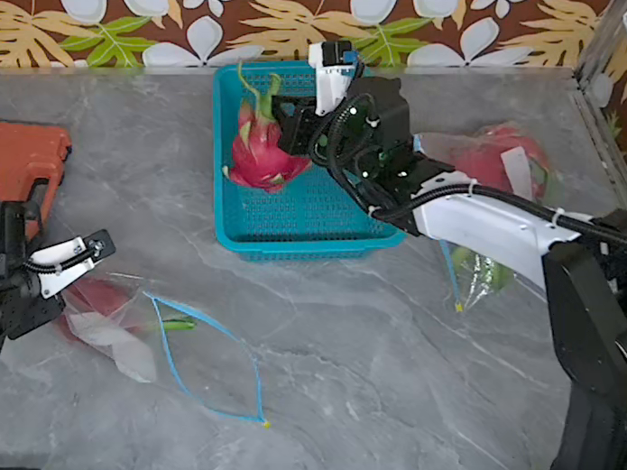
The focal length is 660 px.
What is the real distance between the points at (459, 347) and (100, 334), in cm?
48.5
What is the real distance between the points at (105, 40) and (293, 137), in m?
0.549
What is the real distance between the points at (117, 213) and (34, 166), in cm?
14.8
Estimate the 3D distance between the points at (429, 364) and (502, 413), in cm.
10.3
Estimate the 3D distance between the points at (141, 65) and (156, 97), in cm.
10.7
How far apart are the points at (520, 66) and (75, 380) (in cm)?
96.6
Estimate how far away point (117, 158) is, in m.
1.108
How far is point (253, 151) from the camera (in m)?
0.921
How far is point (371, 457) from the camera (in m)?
0.820
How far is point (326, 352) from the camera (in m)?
0.905
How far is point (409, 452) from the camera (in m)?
0.822
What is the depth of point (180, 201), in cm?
105.2
